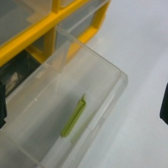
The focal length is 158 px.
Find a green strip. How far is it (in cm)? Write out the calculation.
Pixel: (73, 115)
Opposite edges: (63, 137), (84, 99)
Apparent size = sqrt((84 - 63)^2 + (137 - 99)^2) = 43 px
Actual size ≈ 5.8 cm
Distance from the camera = focal length * actual size / apparent size = 158 * 5.8 / 43 = 21.3 cm
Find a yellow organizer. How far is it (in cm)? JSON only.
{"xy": [9, 48], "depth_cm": 13.5}
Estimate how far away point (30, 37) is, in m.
0.147
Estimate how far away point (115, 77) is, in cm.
16.2
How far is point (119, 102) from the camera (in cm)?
26.4
